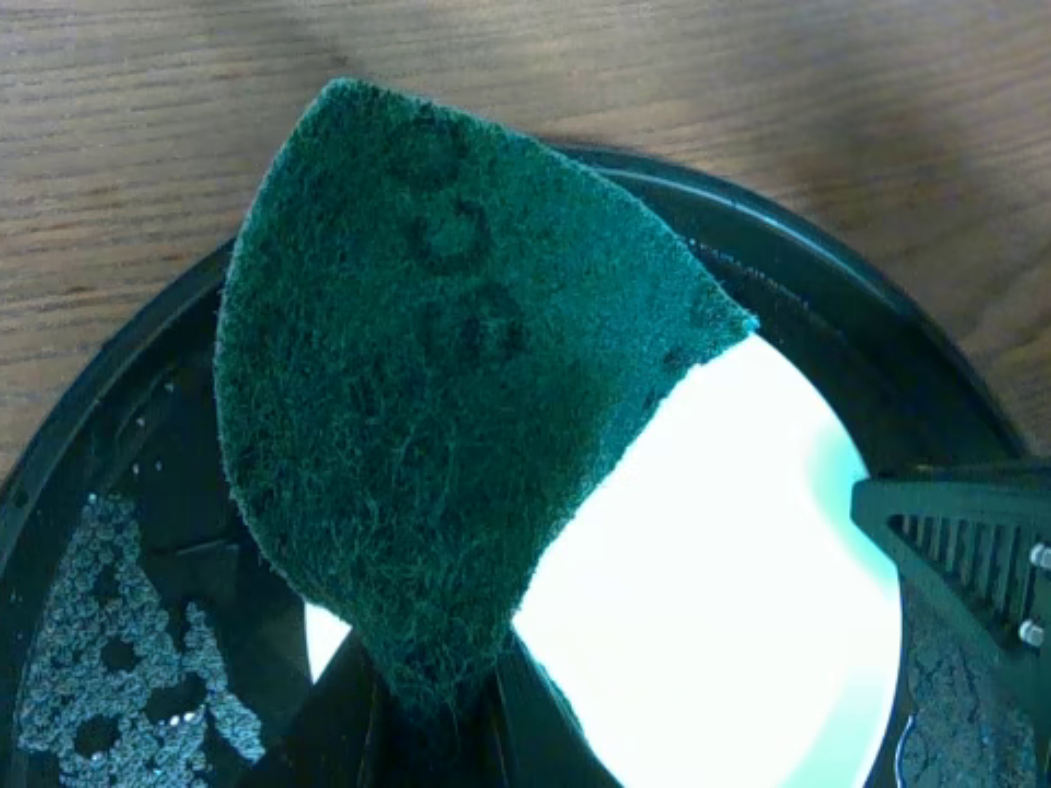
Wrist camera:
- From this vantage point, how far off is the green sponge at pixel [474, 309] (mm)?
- That's 76mm.
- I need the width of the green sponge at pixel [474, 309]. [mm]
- 47mm wide.
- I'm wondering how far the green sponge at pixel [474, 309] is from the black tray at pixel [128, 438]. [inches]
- It's about 6.2in.
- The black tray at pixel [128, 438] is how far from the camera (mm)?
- Roughly 203mm from the viewpoint.
